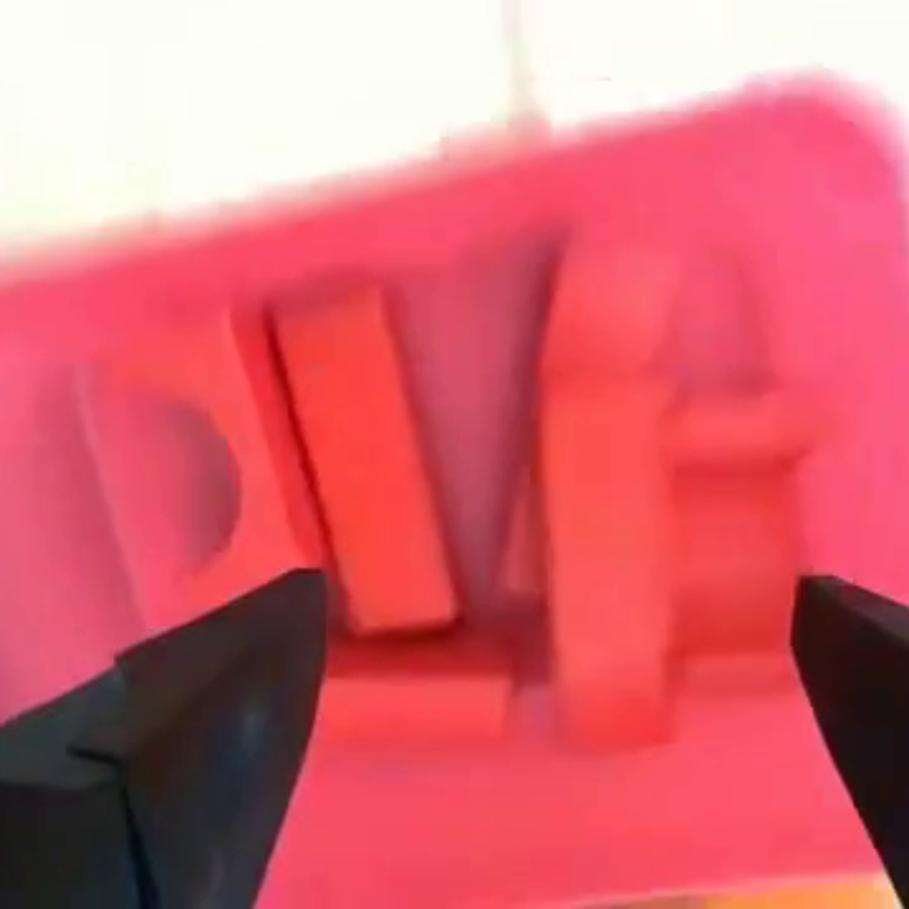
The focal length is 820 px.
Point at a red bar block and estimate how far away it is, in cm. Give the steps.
Pixel: (334, 337)
Endpoints: (327, 305), (408, 630)
Apparent size = √((408 - 327)² + (630 - 305)²) = 335 px
Real size ≈ 7.1 cm
Depth = focal length · real size / apparent size = 820 · 7.1 / 335 = 17.4 cm
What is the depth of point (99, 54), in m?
0.18
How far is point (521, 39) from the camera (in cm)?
17.1
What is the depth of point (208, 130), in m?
0.18
